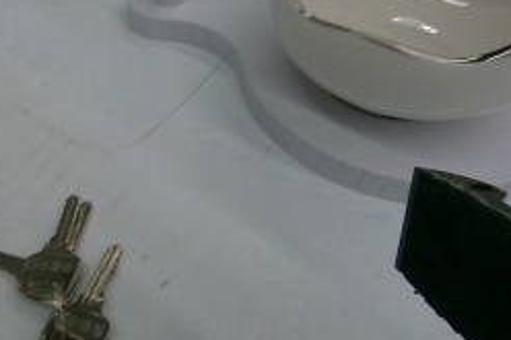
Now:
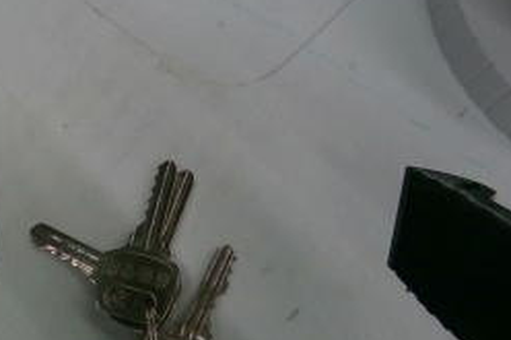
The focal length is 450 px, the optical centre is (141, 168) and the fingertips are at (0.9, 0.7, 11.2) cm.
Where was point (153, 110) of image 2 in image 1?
[63, 167]
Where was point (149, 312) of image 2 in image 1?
[57, 288]
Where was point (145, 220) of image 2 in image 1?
[57, 232]
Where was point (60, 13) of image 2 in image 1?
out of view
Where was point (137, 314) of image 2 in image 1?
[49, 291]
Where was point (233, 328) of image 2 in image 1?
[122, 298]
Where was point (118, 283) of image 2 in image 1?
[36, 274]
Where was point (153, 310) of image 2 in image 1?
[60, 287]
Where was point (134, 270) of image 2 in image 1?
[48, 264]
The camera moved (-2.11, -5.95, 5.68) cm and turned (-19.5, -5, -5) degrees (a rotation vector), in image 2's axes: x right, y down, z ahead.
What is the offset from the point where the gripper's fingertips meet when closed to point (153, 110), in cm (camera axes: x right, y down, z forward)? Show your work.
In image 1: (63, 167)
Lens distortion: small
Corrected for the turn = (63, 167) rotated by (19.5, 5, 5) degrees = (107, 3)
Shift in y = 3 - 110 = -107 px
Pixels from centre = 3 - 168 = -165 px
Depth = (focal length · move down - pixels from centre · move ahead) / shift = (450 · (-5.95) - (-165) · 5.68) / (-107) = (-2677.5 - (-937.2)) / (-107) = -1740.3 / (-107) = 16.3 cm
Right of the camera = (x - centre x) · depth / focal length = (153 - 141) · 16.3 / 450 = 0.4 cm
Down from the camera = (y - centre y) · depth / focal length = (110 - 168) · 16.3 / 450 = -2.1 cm
Offset = (right, down, depth) - fingertips = (0.4, -2.1, 16.3) - (0.9, 0.7, 11.2) = (-0.5, -2.8, 5.1) cm
Between the fingers? no
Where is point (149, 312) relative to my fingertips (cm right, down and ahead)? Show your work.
In image 1: (57, 288)
Lens distortion: small
Corrected for the turn = (57, 288) rotated by (19.5, 5, 5) degrees = (96, 126)
Shift in y = 126 - 312 = -186 px
Pixels from centre = 126 - 168 = -42 px
Depth = (focal length · move down - pixels from centre · move ahead) / shift = (450 · (-5.95) - (-42) · 5.68) / (-186) = (-2677.5 - (-238.56)) / (-186) = -2438.94 / (-186) = 13.1 cm
Right of the camera = (x - centre x) · depth / focal length = (149 - 141) · 13.1 / 450 = 0.2 cm
Down from the camera = (y - centre y) · depth / focal length = (312 - 168) · 13.1 / 450 = 4.2 cm
Offset = (right, down, depth) - fingertips = (0.2, 4.2, 13.1) - (0.9, 0.7, 11.2) = (-0.7, 3.5, 1.9) cm
Between the fingers? no
